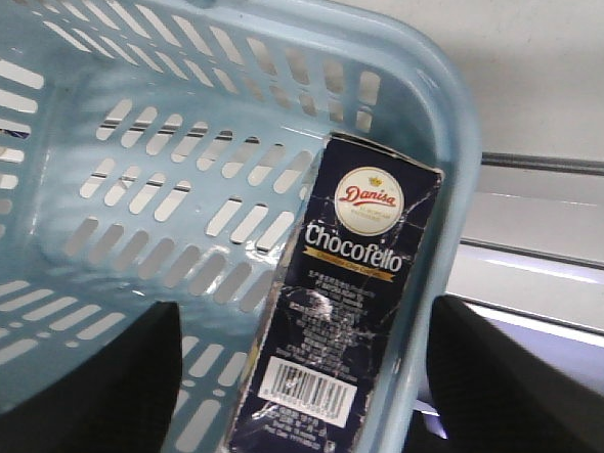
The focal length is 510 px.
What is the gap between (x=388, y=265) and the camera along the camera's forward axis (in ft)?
0.537

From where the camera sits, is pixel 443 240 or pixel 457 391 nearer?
pixel 457 391

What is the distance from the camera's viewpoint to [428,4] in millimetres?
333

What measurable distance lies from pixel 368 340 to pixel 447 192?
0.055 metres

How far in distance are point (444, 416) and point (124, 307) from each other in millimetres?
258

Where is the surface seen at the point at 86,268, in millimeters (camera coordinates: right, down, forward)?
(-147, 29, 350)

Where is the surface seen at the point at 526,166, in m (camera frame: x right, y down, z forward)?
(0.123, -0.033, 0.279)

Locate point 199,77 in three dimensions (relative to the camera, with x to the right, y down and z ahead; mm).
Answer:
(-61, -89, 299)

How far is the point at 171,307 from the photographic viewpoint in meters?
0.111

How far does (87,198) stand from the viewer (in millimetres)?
351

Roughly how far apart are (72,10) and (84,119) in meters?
0.103

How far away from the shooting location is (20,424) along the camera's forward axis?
0.227 ft

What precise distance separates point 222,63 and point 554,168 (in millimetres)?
183

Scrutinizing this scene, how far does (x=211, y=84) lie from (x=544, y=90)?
0.189 m

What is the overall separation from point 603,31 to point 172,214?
274mm

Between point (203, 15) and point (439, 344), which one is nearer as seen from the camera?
point (439, 344)

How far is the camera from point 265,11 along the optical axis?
177 mm

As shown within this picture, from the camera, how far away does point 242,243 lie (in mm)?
326

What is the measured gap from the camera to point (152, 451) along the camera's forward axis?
0.332 feet

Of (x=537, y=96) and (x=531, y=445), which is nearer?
(x=531, y=445)

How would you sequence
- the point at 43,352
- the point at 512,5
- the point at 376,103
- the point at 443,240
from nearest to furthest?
the point at 443,240
the point at 376,103
the point at 43,352
the point at 512,5

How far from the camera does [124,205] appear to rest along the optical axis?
0.346 metres

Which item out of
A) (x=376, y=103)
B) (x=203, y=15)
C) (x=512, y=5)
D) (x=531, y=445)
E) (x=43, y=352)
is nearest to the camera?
(x=531, y=445)
